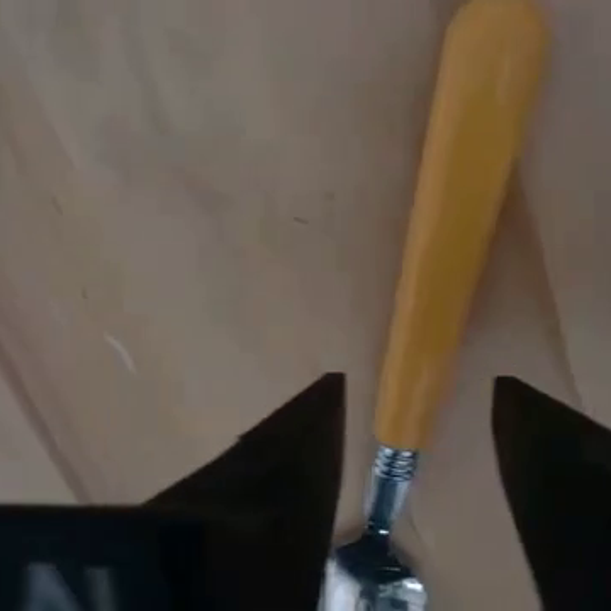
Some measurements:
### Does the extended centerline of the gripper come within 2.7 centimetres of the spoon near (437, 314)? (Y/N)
Y

